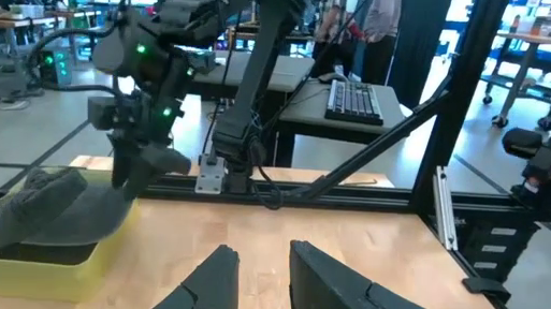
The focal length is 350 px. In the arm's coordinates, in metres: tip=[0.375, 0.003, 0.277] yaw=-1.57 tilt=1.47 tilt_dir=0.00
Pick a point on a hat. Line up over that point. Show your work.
Hat: at (53, 208)
Going straight down, the gripper lands: below the image
Offset right in the image ~ -0.244 m
Offset up in the image ~ 0.325 m
Image right, in the arm's axes = (cos(yaw), sin(yaw)) = (cos(-1.57), sin(-1.57)) = (0.001, -1.000)
Image up, in the arm's axes = (-sin(yaw), cos(yaw)) = (1.000, 0.001)
Move = offset right * image right + offset up * image up = -0.244 * (0.001, -1.000) + 0.325 * (1.000, 0.001) = (0.325, 0.244) m
New position = tip + move = (0.375, 0.003) + (0.325, 0.244) = (0.700, 0.247) m
Length of the move = sqrt(0.325**2 + 0.244**2) = 0.406 m
Lined up before the move (within 0.02 m)? 0.406 >= 0.02, so no
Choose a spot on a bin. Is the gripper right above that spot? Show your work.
Bin: at (43, 275)
Going straight down, the gripper lands: below the image
Offset right in the image ~ -0.227 m
Offset up in the image ~ 0.245 m
Image right, in the arm's axes = (cos(yaw), sin(yaw)) = (cos(-1.57), sin(-1.57)) = (0.001, -1.000)
Image up, in the arm's axes = (-sin(yaw), cos(yaw)) = (1.000, 0.001)
Move = offset right * image right + offset up * image up = -0.227 * (0.001, -1.000) + 0.245 * (1.000, 0.001) = (0.245, 0.227) m
New position = tip + move = (0.375, 0.003) + (0.245, 0.227) = (0.620, 0.230) m
Length of the move = sqrt(0.245**2 + 0.227**2) = 0.334 m
Lined up (within 0.02 m)? 0.334 >= 0.02, so no
